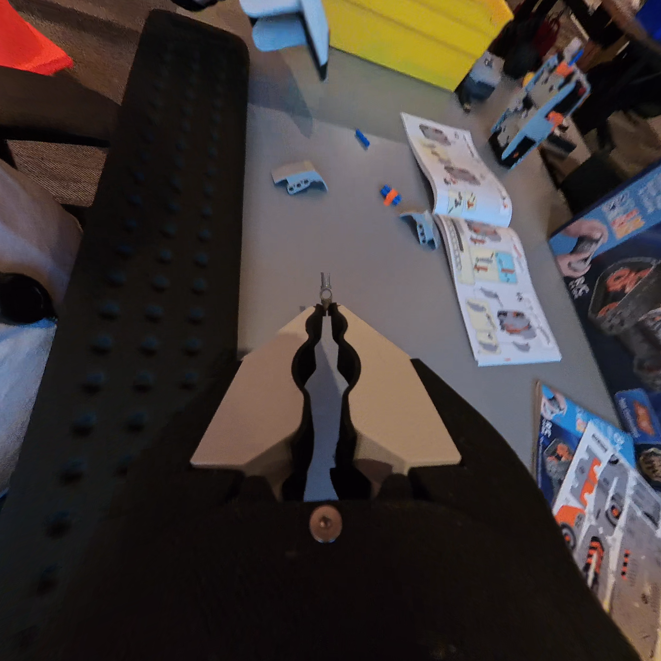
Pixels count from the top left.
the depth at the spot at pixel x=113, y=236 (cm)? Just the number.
18.5
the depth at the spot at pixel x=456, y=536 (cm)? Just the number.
4.8
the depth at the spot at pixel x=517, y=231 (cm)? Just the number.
38.3
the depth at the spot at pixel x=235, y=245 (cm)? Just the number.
21.9
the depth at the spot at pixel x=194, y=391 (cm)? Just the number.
16.8
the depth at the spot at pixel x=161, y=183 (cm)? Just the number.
21.1
